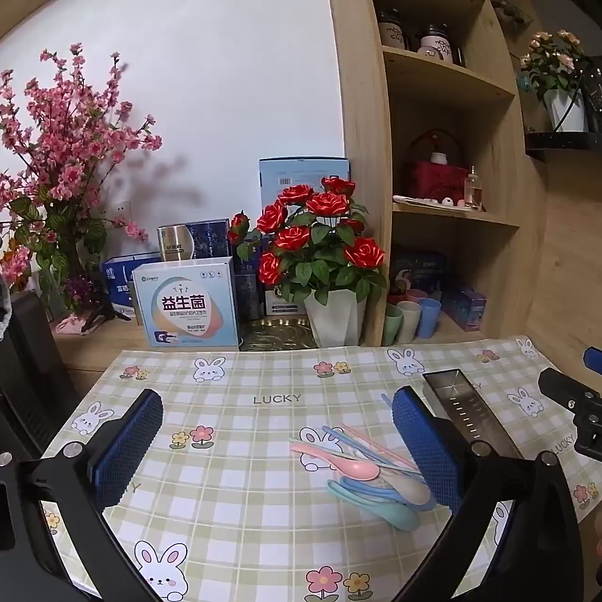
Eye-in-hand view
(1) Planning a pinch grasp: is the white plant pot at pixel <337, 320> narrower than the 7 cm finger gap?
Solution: no
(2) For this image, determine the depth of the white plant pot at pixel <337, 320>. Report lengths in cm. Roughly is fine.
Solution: about 66 cm
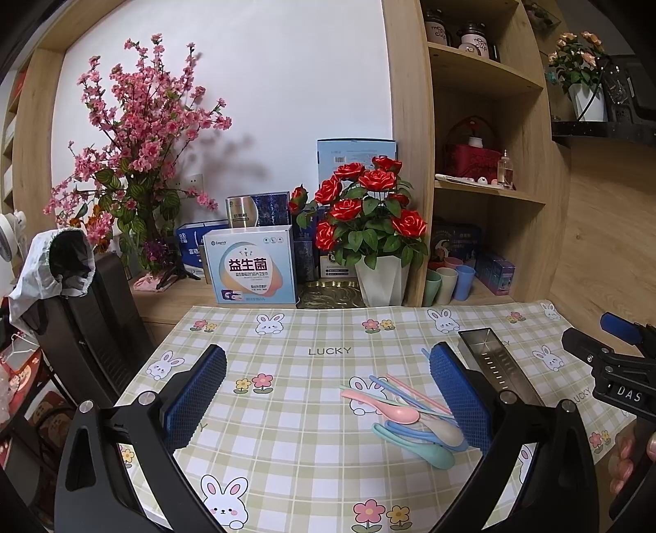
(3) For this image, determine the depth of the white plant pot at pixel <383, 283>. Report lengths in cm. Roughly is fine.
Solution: about 66 cm
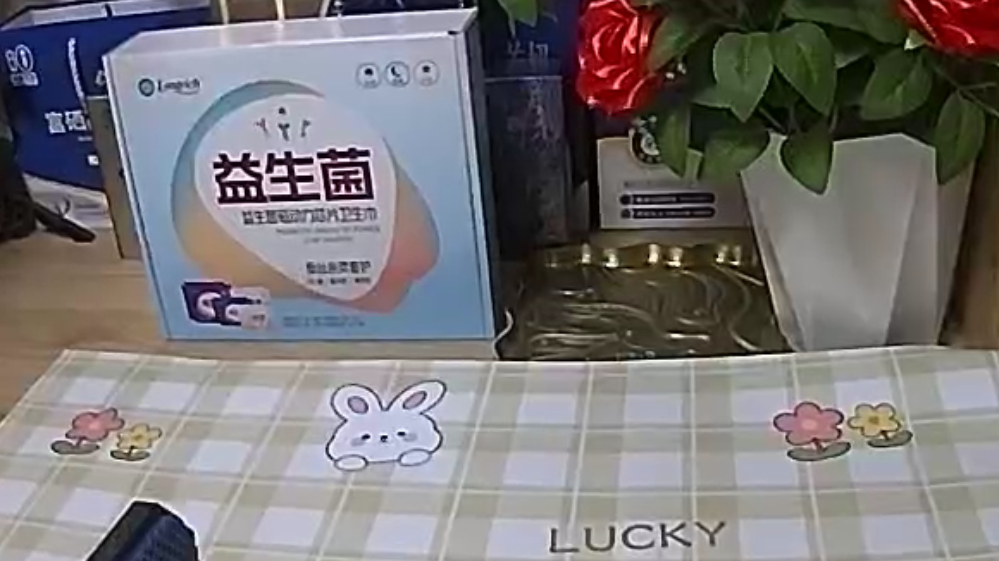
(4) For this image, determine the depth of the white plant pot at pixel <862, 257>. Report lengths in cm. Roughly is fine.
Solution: about 67 cm
